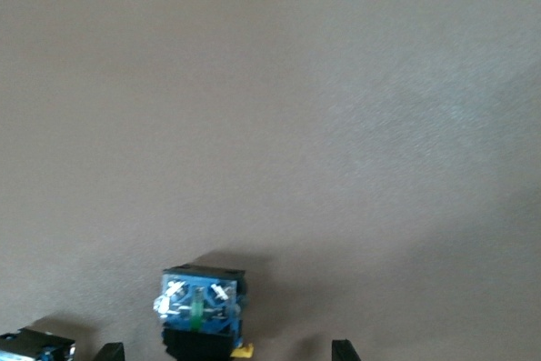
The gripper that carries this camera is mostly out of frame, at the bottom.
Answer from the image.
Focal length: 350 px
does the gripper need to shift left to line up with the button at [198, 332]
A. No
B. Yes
B
